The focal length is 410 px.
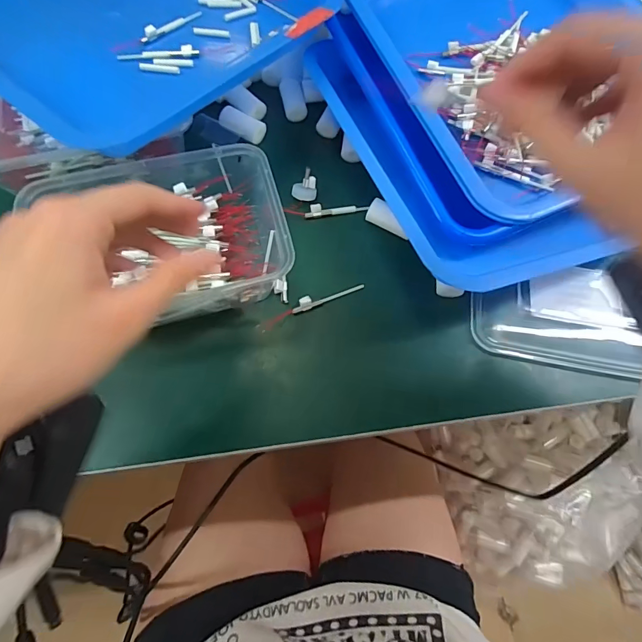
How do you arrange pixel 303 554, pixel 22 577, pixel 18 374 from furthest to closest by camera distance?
pixel 303 554, pixel 22 577, pixel 18 374

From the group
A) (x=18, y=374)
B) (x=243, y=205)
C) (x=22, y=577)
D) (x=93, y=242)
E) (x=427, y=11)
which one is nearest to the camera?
(x=18, y=374)

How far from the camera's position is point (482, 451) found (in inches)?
25.51

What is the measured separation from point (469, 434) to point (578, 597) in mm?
454

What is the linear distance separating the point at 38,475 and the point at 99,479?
1.307 ft

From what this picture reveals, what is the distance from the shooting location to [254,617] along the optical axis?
0.393 metres

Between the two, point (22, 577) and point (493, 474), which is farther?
point (493, 474)

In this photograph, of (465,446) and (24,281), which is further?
(465,446)

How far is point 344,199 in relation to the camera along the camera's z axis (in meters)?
0.350

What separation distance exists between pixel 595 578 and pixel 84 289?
1.011 m

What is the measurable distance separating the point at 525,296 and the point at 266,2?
1.139ft

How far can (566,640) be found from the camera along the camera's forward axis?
82.0cm

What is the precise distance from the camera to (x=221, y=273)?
0.974ft

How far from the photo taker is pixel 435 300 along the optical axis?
330 mm

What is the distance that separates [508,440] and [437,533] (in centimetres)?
20.4

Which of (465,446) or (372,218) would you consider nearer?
(372,218)

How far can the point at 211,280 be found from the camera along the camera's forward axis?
0.962 feet

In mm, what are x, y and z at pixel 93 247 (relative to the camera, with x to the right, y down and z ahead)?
(-89, -29, 160)

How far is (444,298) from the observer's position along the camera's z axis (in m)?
0.323

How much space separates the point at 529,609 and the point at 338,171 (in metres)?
0.972

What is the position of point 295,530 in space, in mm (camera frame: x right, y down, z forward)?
(-30, 247, 515)

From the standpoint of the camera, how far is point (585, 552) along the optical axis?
61.5 cm

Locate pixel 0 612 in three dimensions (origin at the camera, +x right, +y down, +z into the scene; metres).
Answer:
(-0.129, 0.116, 0.179)
